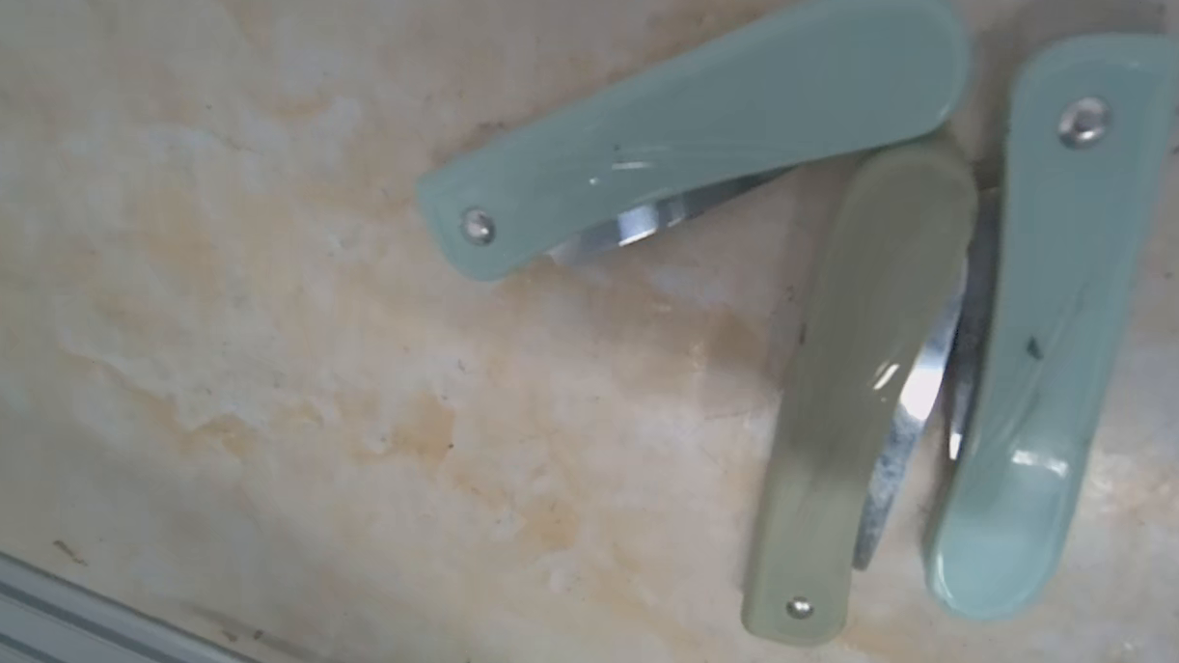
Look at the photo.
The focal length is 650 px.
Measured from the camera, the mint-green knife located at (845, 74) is 3.9 in away.
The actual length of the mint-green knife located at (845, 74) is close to 3.8 in.
